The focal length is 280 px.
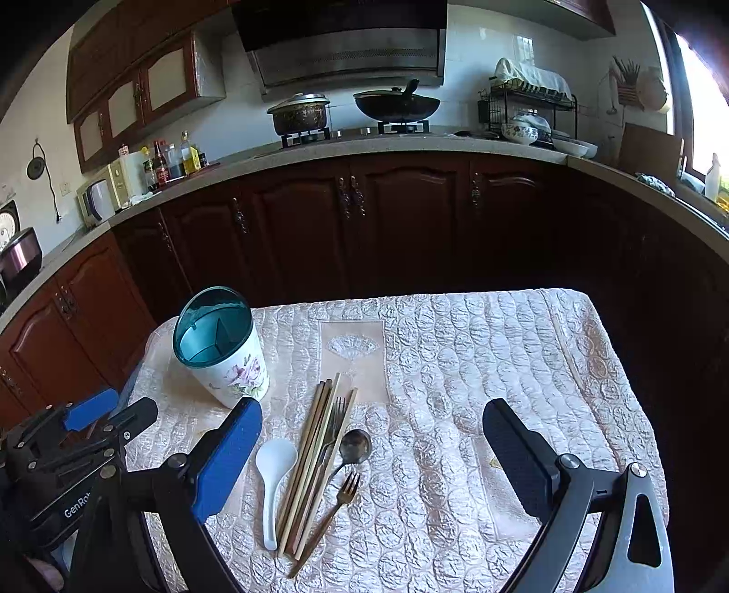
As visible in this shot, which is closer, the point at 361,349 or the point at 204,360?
the point at 204,360

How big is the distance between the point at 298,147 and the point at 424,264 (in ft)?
2.100

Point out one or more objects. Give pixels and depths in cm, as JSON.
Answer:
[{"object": "white ceramic spoon", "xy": [271, 475], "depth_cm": 29.3}, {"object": "metal spoon", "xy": [353, 449], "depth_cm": 30.1}, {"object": "table", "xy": [501, 365], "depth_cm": 38.2}]

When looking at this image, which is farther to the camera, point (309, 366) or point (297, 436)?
point (309, 366)

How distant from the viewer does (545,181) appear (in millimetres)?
779

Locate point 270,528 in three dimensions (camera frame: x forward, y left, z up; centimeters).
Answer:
(23.6, 10.7, -22.4)

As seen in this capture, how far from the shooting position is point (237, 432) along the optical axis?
0.091 meters

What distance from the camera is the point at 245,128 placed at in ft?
3.711

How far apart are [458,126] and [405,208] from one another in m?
0.734

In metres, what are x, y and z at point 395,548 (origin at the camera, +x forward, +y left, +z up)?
(0.217, -0.029, -0.227)

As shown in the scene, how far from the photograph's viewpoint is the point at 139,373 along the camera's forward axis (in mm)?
397

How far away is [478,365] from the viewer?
0.389 m

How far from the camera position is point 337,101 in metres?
1.064

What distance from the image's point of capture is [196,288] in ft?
3.709

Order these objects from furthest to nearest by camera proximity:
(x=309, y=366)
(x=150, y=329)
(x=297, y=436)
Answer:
1. (x=150, y=329)
2. (x=309, y=366)
3. (x=297, y=436)

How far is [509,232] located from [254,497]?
1.086 m

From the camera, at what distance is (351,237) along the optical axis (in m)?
0.982

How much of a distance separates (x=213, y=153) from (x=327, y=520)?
1724mm
